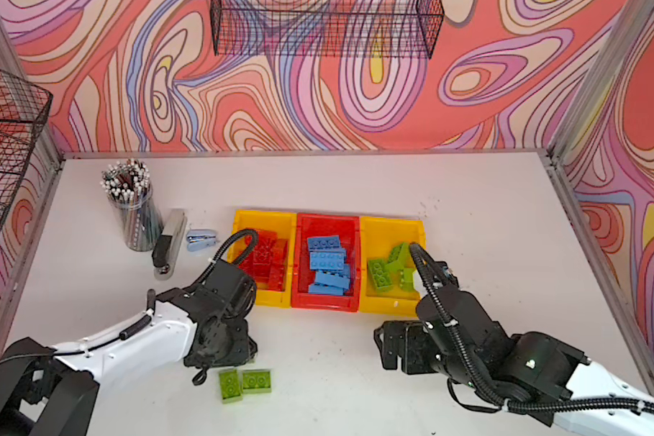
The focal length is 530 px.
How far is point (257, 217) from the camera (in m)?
1.030
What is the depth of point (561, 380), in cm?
52.6
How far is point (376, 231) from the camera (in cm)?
101.4
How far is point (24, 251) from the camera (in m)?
1.120
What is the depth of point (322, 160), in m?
1.276
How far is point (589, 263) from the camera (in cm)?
106.3
